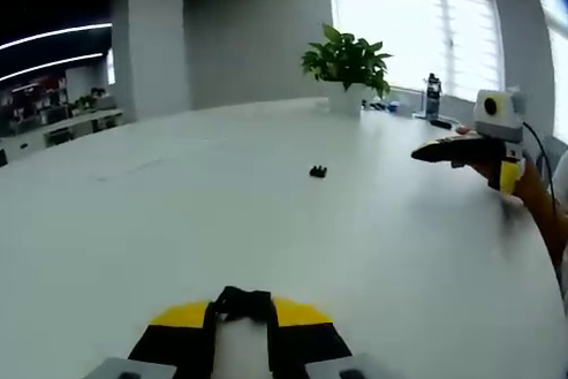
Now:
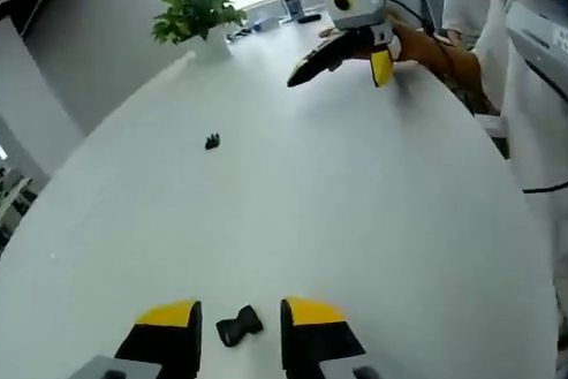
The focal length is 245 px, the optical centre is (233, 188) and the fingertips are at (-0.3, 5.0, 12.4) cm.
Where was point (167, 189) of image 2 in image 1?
[247, 186]
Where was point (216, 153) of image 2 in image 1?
[314, 182]
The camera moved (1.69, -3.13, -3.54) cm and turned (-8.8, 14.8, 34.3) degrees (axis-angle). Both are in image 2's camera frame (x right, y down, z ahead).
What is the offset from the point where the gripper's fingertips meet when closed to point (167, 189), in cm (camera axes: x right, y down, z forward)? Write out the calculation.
In image 1: (247, 186)
Lens distortion: small
Without the rotation = (247, 186) rotated by (8.8, -14.8, -34.3) degrees = (171, 161)
Parallax in y = 161 − 189 = -28 px
Pixels from centre = 161 − 188 = -27 px
Depth = (focal length × move down − pixels from centre × move ahead) / parallax = (245 × (-3.13) − (-27) × (-3.54)) / (-28) = (-766.85 − 95.58) / (-28) = -862.43 / (-28) = 30.8 cm
Right of the camera ≈ -8.5 cm
Down from the camera ≈ 0.1 cm
From the fingertips = (right, down, depth) − fingertips = (-8.5, 0.1, 30.8) − (-0.3, 5.0, 12.4) = (-8.2, -4.9, 18.4) cm
Between the fingers? no
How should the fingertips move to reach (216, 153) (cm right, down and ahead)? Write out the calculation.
In image 1: (314, 182)
Lens distortion: small
Without the rotation = (314, 182) rotated by (8.8, -14.8, -34.3) degrees = (225, 121)
Parallax in y = 121 − 153 = -32 px
Pixels from centre = 121 − 188 = -67 px
Depth = (focal length × move down − pixels from centre × move ahead) / parallax = (245 × (-3.13) − (-67) × (-3.54)) / (-32) = (-766.85 − 237.18) / (-32) = -1004.03 / (-32) = 31.4 cm
Right of the camera = (x − centre x) × depth / focal length = (216 − 233) × 31.4 / 245 = -2.2 cm
Down from the camera = (y − centre y) × depth / focal length = (153 − 188) × 31.4 / 245 = -4.5 cm
From the fingertips = (right, down, depth) − fingertips = (-2.2, -4.5, 31.4) − (-0.3, 5.0, 12.4) = (-1.9, -9.5, 19.0) cm
Between the fingers? no
